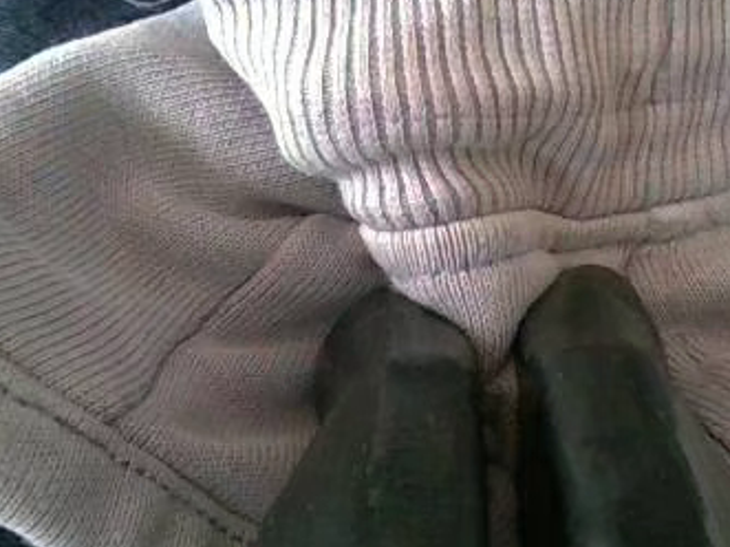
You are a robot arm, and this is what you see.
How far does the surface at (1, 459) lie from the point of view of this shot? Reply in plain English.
From the lens, the surface at (1, 459) is about 2.9 inches away.
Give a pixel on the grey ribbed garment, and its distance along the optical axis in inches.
(600, 111), 3.4 inches
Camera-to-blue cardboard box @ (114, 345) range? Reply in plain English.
I don't see a blue cardboard box.
